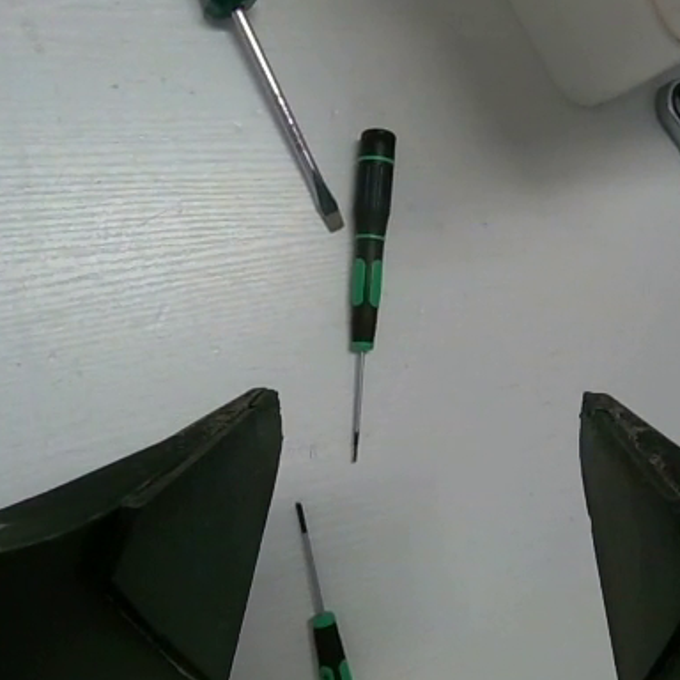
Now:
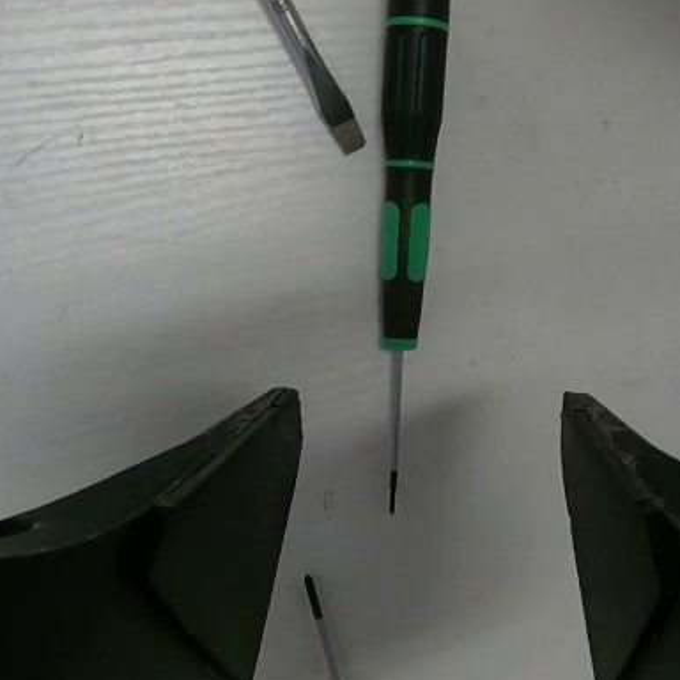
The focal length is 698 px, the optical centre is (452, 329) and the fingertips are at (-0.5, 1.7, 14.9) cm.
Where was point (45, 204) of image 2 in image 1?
[154, 248]
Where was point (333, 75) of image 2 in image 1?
[327, 186]
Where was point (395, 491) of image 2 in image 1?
[357, 447]
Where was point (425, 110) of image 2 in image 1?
[381, 207]
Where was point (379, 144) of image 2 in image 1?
[352, 226]
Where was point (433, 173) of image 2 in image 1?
[384, 244]
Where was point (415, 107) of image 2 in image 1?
[375, 204]
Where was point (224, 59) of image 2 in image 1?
[264, 174]
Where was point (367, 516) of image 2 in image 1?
[338, 463]
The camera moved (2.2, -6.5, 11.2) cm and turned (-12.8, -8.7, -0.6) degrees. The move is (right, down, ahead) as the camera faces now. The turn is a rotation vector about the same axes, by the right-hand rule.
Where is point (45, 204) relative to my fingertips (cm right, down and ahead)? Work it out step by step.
Match in image 1: (154, 248)
Lens distortion: small
With the camera's turn undone = (154, 248) rotated by (12.8, 8.7, 0.6) degrees = (263, 89)
Disparity in x = 263 - 45 = 218 px
Pixels from centre = 263 - 452 = -189 px
Depth = (focal length * move right - pixels from centre * move ahead) / disparity = (698 * 2.2 - (-189) * 11.2) / 218 = (1535.6 - (-2116.8)) / 218 = 3652.4 / 218 = 16.8 cm
Right of the camera = (x - centre x) * depth / focal length = (45 - 452) * 16.8 / 698 = -9.8 cm
Down from the camera = (y - centre y) * depth / focal length = (204 - 329) * 16.8 / 698 = -3.0 cm
Offset = (right, down, depth) - fingertips = (-9.8, -3.0, 16.8) - (-0.5, 1.7, 14.9) = (-9.3, -4.7, 1.9) cm
Would the fingertips close on that exact spot? no
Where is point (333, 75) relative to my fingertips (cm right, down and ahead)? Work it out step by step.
Match in image 1: (327, 186)
Lens distortion: small
With the camera's turn undone = (327, 186) rotated by (12.8, 8.7, 0.6) degrees = (432, 15)
Disparity in x = 432 - 333 = 99 px
Pixels from centre = 432 - 452 = -20 px
Depth = (focal length * move right - pixels from centre * move ahead) / disparity = (698 * 2.2 - (-20) * 11.2) / 99 = (1535.6 - (-224)) / 99 = 1759.6 / 99 = 17.8 cm
Right of the camera = (x - centre x) * depth / focal length = (333 - 452) * 17.8 / 698 = -3.0 cm
Down from the camera = (y - centre y) * depth / focal length = (75 - 329) * 17.8 / 698 = -6.5 cm
Offset = (right, down, depth) - fingertips = (-3.0, -6.5, 17.8) - (-0.5, 1.7, 14.9) = (-2.5, -8.2, 2.9) cm
Would the fingertips close on that exact spot? no
